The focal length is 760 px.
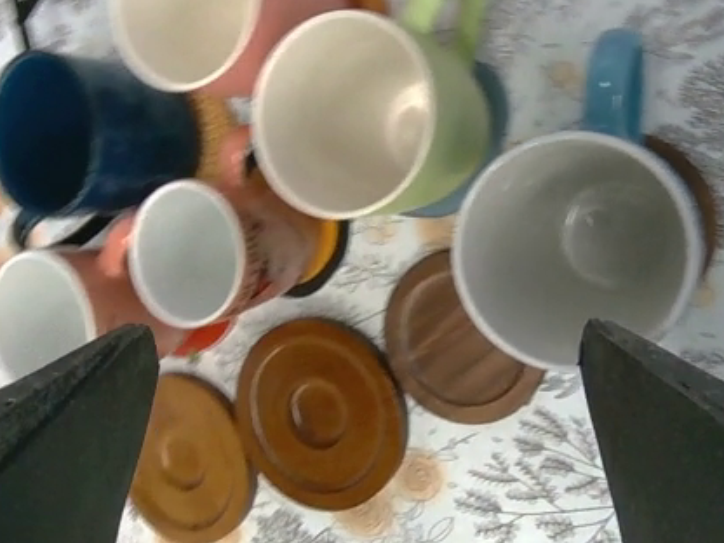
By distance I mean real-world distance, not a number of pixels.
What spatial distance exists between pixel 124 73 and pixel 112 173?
0.059 metres

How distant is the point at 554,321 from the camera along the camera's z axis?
11.74 inches

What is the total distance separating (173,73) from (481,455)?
0.243 m

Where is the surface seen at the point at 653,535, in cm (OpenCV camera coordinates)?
(4.3, 3.9, 11.2)

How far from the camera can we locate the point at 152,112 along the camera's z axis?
0.412 m

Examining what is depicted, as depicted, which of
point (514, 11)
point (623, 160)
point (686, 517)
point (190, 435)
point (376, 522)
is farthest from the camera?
point (190, 435)

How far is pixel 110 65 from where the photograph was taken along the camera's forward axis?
0.402 m

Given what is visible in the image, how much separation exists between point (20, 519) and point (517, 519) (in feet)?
1.095

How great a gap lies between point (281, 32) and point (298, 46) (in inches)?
0.82

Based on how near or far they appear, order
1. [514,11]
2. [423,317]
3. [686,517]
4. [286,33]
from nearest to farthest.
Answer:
1. [686,517]
2. [286,33]
3. [514,11]
4. [423,317]

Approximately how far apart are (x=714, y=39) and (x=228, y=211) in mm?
228

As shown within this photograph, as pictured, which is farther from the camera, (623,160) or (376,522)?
(376,522)

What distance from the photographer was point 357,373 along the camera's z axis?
41.4 centimetres

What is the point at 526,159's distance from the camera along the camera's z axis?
266 mm

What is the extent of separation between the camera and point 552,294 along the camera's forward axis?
31.9 cm

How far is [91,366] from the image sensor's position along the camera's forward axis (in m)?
0.117

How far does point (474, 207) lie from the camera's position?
0.270 m

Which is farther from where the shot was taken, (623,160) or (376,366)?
(376,366)

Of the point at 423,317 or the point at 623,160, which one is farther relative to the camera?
the point at 423,317

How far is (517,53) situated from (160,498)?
13.89 inches

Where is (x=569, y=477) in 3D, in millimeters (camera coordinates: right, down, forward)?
(103, 101, 374)

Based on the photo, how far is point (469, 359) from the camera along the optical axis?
1.266ft

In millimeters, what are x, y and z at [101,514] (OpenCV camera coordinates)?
(-42, 39, 122)
